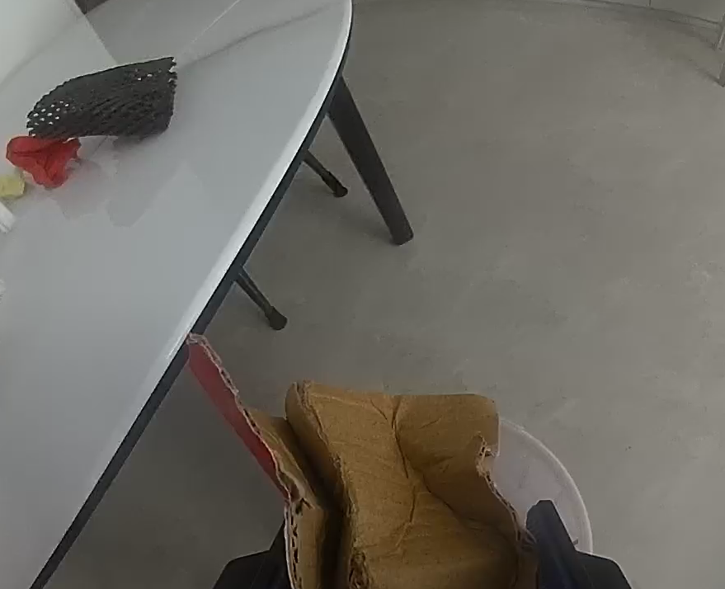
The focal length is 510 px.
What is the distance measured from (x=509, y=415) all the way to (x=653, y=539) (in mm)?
375

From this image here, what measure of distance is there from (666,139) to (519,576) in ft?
4.880

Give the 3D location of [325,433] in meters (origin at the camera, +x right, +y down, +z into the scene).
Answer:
(-0.008, 0.029, 0.104)

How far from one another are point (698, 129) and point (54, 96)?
153.1 cm

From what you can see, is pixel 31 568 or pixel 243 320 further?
pixel 243 320

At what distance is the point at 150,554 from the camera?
98.6 cm

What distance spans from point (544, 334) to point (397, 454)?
96.9 centimetres

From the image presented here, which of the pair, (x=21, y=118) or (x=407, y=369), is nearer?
(x=21, y=118)

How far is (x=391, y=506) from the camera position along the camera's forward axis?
97 mm

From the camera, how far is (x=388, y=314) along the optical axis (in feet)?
3.744

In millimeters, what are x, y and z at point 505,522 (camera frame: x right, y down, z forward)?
(29, 47, 95)

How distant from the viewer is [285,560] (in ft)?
0.275

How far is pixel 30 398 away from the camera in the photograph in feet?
0.945

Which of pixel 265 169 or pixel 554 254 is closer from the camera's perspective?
pixel 265 169

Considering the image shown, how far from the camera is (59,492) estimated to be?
24.1 cm

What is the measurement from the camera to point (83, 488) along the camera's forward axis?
237mm

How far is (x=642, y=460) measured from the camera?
0.810 metres

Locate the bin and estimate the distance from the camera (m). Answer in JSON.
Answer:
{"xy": [551, 471], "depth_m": 0.384}
